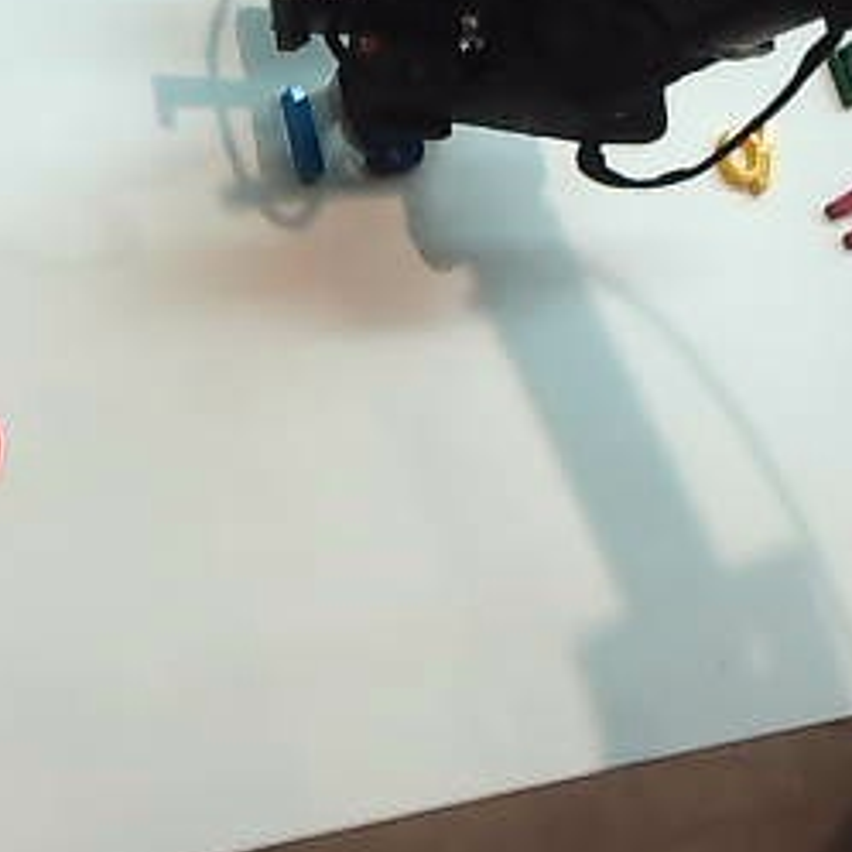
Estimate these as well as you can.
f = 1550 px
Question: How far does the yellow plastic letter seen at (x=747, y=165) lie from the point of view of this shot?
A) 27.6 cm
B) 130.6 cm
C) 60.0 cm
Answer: C

